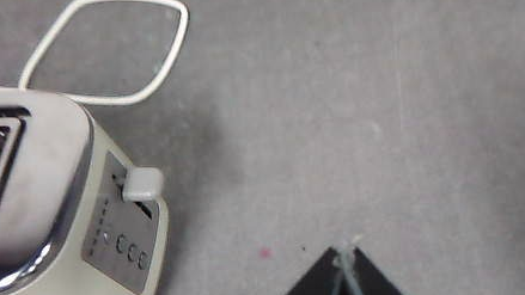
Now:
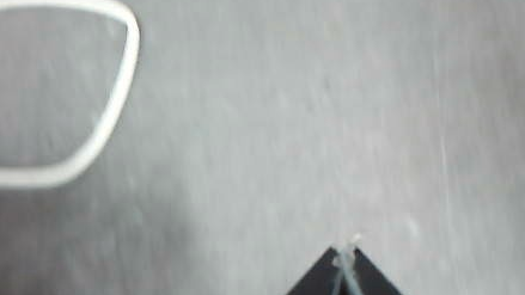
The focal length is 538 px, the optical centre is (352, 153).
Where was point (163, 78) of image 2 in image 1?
[204, 42]
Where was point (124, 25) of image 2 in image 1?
[178, 11]
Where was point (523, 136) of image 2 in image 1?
[454, 72]
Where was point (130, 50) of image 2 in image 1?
[182, 27]
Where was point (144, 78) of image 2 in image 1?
[190, 42]
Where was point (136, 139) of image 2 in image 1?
[185, 79]
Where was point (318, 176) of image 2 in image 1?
[310, 99]
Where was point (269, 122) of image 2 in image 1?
[277, 67]
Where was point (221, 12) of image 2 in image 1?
[245, 2]
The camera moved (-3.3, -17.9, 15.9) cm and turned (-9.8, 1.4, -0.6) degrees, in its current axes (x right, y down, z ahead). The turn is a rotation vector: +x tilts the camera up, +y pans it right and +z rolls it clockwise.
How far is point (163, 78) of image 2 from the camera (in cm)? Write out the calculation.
Same point in image 1: (204, 42)
Lens distortion: small
Without the rotation = (204, 42) rotated by (9.8, -1.4, 0.6) degrees = (183, -61)
Disparity in y = -61 - 78 = -139 px
Pixels from centre = -61 - 153 = -214 px
Depth = (focal length * move down - pixels from centre * move ahead) / disparity = (538 * (-17.9) - (-214) * 15.9) / (-139) = (-9630.2 - (-3402.6)) / (-139) = -6227.6 / (-139) = 44.8 cm
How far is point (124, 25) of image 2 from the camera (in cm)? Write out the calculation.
Same point in image 1: (178, 11)
Lens distortion: small
Without the rotation = (178, 11) rotated by (9.8, -1.4, 0.6) degrees = (154, -97)
Disparity in y = -97 - 25 = -122 px
Pixels from centre = -97 - 153 = -250 px
Depth = (focal length * move down - pixels from centre * move ahead) / disparity = (538 * (-17.9) - (-250) * 15.9) / (-122) = (-9630.2 - (-3975)) / (-122) = -5655.2 / (-122) = 46.4 cm
